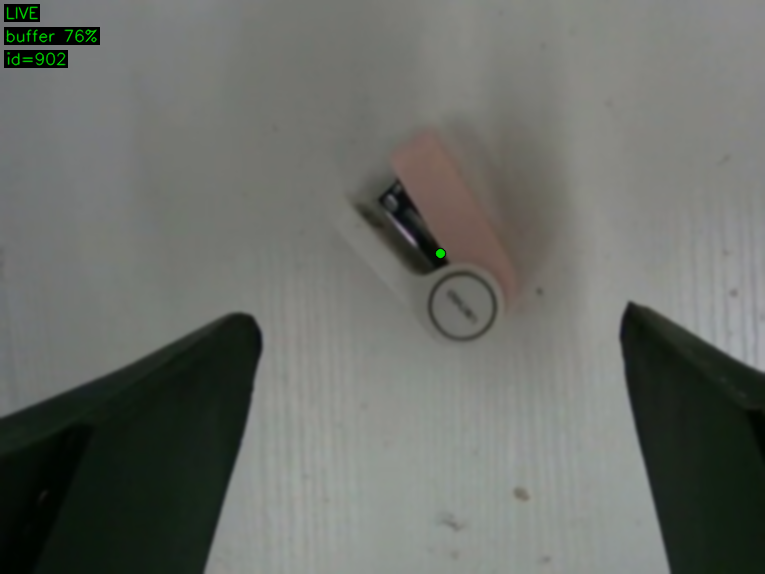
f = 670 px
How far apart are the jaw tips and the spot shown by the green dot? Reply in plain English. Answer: 6.3 cm.
